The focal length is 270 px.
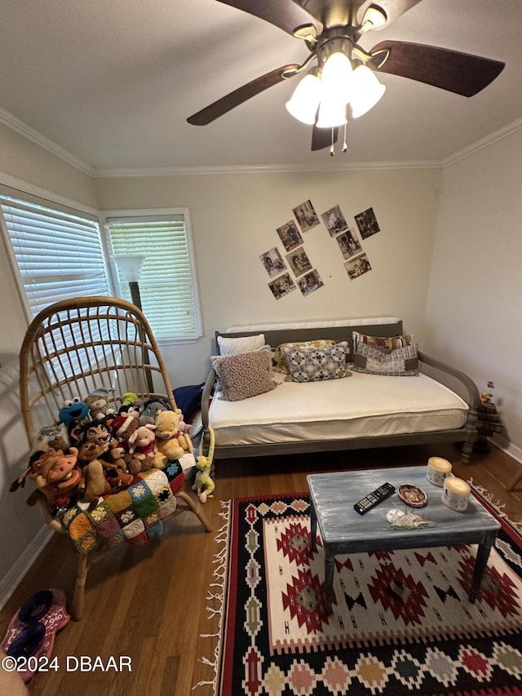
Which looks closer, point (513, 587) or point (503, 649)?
point (503, 649)

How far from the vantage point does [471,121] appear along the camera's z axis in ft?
6.12

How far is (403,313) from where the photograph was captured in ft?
9.79

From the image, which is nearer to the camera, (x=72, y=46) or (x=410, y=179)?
(x=72, y=46)

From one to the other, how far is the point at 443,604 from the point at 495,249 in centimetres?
240

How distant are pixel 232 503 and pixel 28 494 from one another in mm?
1164

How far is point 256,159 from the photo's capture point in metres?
2.35

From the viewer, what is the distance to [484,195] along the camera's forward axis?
223 centimetres

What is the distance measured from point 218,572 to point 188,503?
1.20 ft

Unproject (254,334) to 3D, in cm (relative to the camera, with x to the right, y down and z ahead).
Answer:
(-6, -14, 273)

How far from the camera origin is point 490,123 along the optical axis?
1910mm

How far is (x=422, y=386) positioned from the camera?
220 centimetres

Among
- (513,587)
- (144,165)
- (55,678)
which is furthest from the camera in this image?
(144,165)

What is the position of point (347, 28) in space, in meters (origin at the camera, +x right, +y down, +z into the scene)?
(0.28, -1.03, 0.88)

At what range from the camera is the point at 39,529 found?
1.57m

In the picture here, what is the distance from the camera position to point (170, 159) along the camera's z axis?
2281 mm

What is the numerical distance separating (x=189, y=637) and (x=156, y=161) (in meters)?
3.08

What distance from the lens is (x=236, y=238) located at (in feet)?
8.75

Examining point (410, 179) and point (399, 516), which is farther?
point (410, 179)

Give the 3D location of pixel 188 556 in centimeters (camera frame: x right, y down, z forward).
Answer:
(-40, 114, 149)

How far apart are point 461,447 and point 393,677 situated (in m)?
1.74

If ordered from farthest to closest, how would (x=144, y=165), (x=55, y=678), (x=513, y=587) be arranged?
1. (x=144, y=165)
2. (x=513, y=587)
3. (x=55, y=678)

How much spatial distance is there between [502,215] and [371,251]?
3.28 ft
